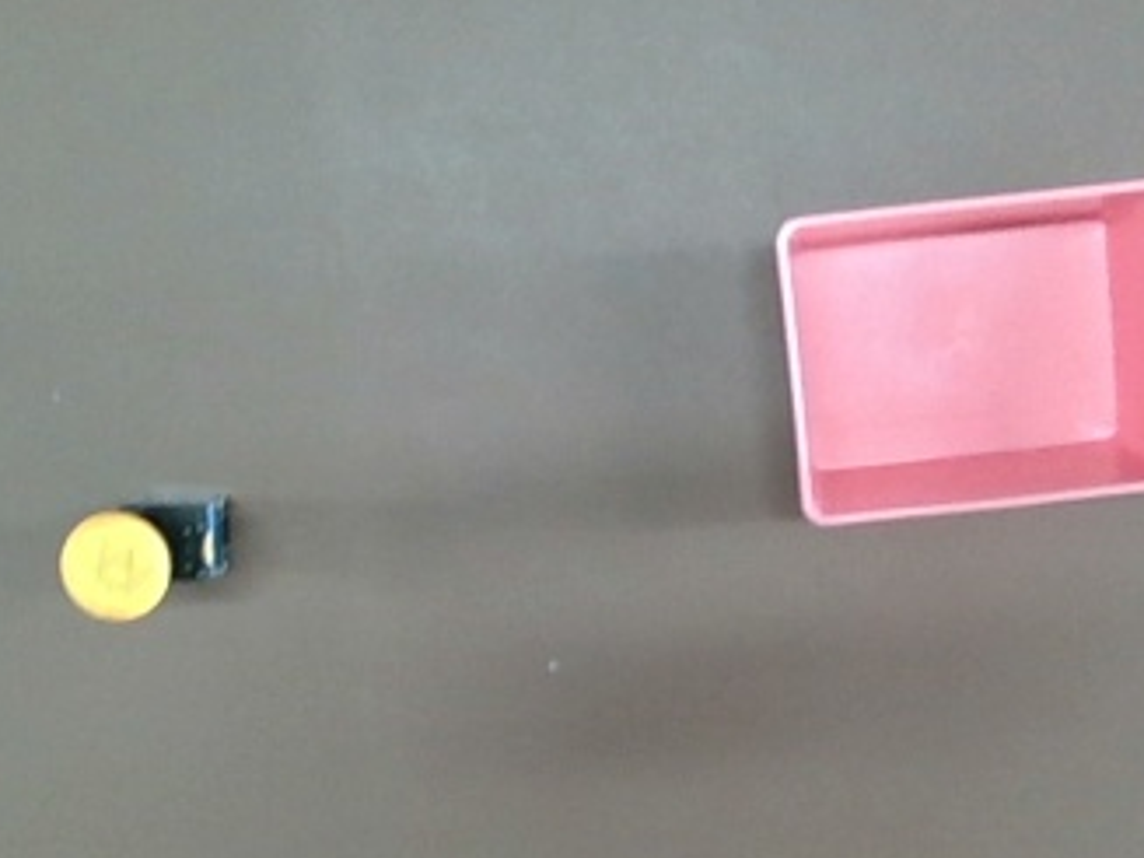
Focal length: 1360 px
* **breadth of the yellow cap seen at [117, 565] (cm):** 3.9
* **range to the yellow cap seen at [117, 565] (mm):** 481
